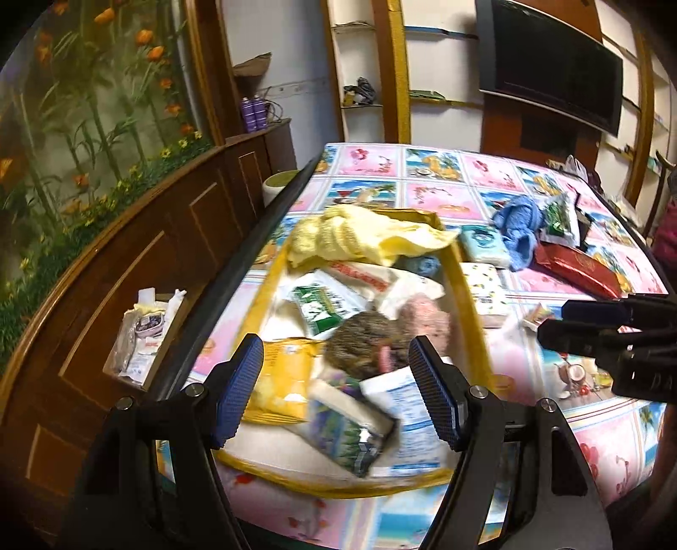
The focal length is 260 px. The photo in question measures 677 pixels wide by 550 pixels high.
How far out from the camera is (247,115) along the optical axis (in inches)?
46.33

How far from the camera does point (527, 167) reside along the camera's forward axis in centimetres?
48.7

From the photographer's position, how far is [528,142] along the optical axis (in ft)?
3.90

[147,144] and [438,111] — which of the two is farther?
[438,111]

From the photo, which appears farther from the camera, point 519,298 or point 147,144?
point 147,144

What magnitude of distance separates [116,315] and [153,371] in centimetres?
33.9

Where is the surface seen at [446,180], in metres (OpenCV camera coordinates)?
(0.222, -0.192, 0.461)

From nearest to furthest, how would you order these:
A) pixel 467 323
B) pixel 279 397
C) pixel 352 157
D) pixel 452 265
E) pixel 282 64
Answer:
pixel 279 397 < pixel 467 323 < pixel 452 265 < pixel 352 157 < pixel 282 64

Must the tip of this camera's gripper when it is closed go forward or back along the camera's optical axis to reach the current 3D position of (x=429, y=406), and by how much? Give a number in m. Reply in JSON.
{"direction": "back", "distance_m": 0.046}

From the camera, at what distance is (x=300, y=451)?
15.7cm

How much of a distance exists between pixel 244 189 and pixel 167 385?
1.31 m

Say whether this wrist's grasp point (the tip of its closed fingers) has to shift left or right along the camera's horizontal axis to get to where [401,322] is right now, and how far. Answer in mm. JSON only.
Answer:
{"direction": "right", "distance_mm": 50}

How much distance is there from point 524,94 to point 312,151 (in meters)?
1.44

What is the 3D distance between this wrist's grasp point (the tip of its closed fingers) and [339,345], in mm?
62

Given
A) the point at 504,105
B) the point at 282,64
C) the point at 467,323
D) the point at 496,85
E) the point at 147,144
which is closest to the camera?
the point at 467,323

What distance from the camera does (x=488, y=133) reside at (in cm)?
125.4

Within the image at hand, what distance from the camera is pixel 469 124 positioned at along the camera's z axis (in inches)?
49.78

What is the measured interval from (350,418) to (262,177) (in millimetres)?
1446

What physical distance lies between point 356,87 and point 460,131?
2.270 ft

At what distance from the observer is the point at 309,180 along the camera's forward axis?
513 millimetres

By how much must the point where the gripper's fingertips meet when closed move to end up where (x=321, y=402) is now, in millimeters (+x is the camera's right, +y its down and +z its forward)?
(-10, 56, 42)

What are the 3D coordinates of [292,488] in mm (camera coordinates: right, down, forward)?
(-25, 124, 114)

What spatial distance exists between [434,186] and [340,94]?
1106mm

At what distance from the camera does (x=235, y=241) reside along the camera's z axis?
1357 mm

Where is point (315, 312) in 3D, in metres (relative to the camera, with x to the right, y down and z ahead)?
(-0.017, 0.031, 0.222)

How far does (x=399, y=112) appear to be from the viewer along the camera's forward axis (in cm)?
126.7

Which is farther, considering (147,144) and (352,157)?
(147,144)
